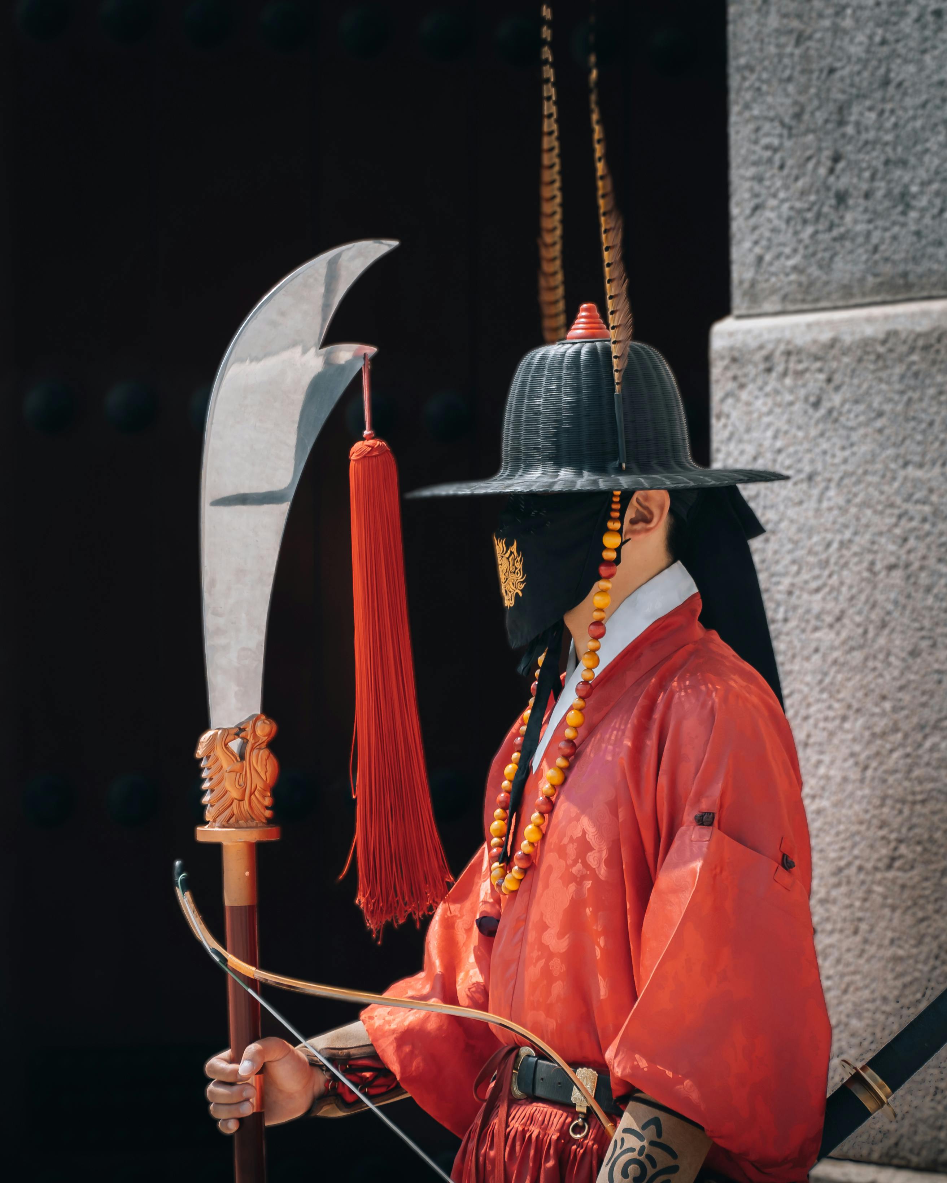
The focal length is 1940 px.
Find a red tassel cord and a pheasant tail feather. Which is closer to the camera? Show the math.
Red tassel cord: at (388, 709), depth ≈ 141.3 cm
Pheasant tail feather: at (610, 241), depth ≈ 128.0 cm
Compare the depths: 128.0 < 141.3
Closer: pheasant tail feather
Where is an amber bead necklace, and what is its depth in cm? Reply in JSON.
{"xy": [565, 748], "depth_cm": 135.6}
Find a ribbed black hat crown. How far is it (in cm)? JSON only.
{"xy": [587, 426], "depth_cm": 132.5}
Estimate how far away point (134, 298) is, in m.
1.730
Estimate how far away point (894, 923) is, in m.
1.530
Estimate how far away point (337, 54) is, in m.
1.706
